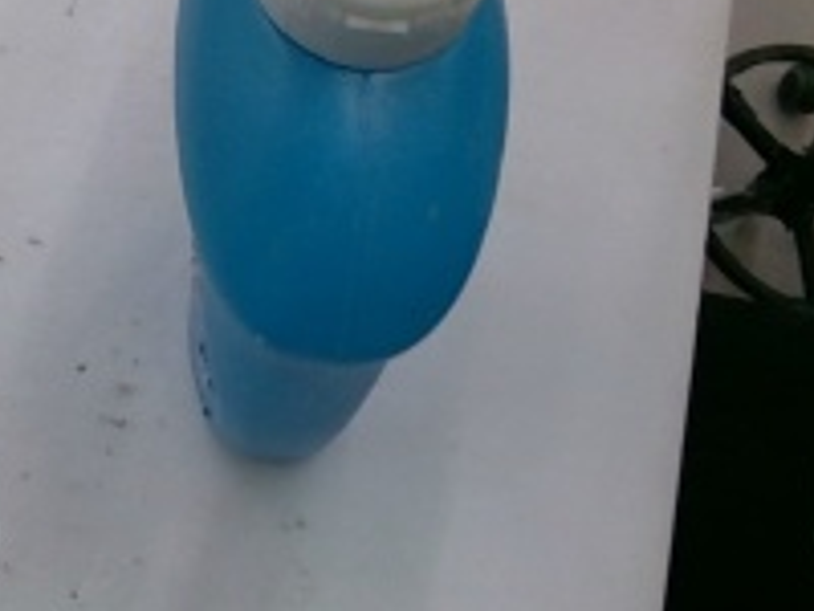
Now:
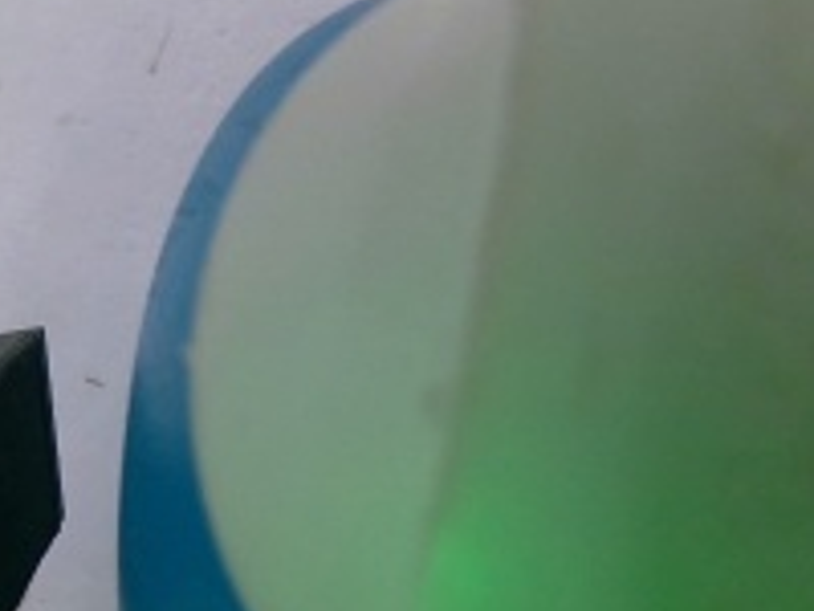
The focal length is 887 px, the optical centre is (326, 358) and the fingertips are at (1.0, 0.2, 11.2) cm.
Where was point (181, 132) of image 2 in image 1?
[95, 58]
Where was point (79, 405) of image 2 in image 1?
[23, 261]
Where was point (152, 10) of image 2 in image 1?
out of view
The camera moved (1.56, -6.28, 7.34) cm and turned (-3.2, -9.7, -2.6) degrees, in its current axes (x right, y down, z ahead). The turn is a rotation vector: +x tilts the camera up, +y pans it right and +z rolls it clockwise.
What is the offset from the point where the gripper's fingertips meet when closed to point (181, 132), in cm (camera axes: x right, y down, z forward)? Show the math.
Match in image 1: (95, 58)
Lens distortion: small
Corrected for the turn = (95, 58) rotated by (3.2, 9.7, 2.6) degrees = (262, 4)
Disparity in y = 4 - 132 = -128 px
Pixels from centre = 4 - 358 = -354 px
Depth = (focal length × move down - pixels from centre × move ahead) / disparity = (887 × (-6.28) - (-354) × 7.34) / (-128) = (-5570.36 - (-2598.36)) / (-128) = -2972 / (-128) = 23.2 cm
Right of the camera = (x - centre x) × depth / focal length = (181 - 326) × 23.2 / 887 = -3.8 cm
Down from the camera = (y - centre y) × depth / focal length = (132 - 358) × 23.2 / 887 = -5.9 cm
Offset = (right, down, depth) - fingertips = (-3.8, -5.9, 23.2) - (1.0, 0.2, 11.2) = (-4.8, -6.1, 12.0) cm
Would the fingertips close on that exact spot? no
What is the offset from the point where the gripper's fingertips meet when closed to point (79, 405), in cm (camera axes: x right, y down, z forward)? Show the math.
Match in image 1: (23, 261)
Lens distortion: small
Corrected for the turn = (23, 261) rotated by (3.2, 9.7, 2.6) degrees = (187, 206)
Disparity in y = 206 - 405 = -199 px
Pixels from centre = 206 - 358 = -152 px
Depth = (focal length × move down - pixels from centre × move ahead) / disparity = (887 × (-6.28) - (-152) × 7.34) / (-199) = (-5570.36 - (-1115.68)) / (-199) = -4454.68 / (-199) = 22.4 cm
Right of the camera = (x - centre x) × depth / focal length = (79 - 326) × 22.4 / 887 = -6.2 cm
Down from the camera = (y - centre y) × depth / focal length = (405 - 358) × 22.4 / 887 = 1.2 cm
Offset = (right, down, depth) - fingertips = (-6.2, 1.2, 22.4) - (1.0, 0.2, 11.2) = (-7.2, 1.0, 11.2) cm
Would the fingertips close on that exact spot? no
